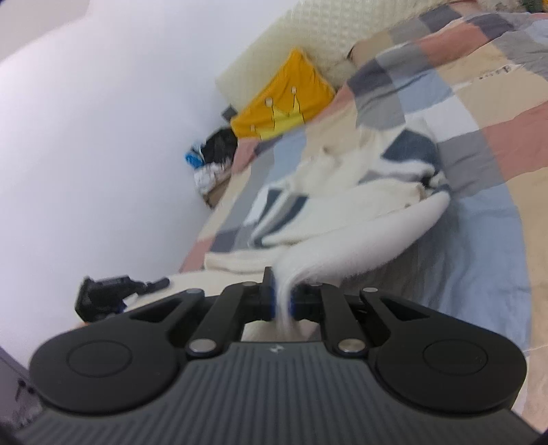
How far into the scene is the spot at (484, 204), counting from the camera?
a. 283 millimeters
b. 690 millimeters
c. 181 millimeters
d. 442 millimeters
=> a
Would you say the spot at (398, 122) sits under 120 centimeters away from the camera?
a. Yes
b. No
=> a
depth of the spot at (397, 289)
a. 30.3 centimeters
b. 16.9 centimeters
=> a
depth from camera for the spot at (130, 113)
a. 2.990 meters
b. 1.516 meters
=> b
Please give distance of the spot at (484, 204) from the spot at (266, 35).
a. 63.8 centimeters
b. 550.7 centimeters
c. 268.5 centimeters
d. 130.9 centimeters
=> d
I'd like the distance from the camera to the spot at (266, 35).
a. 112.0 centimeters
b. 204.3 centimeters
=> a
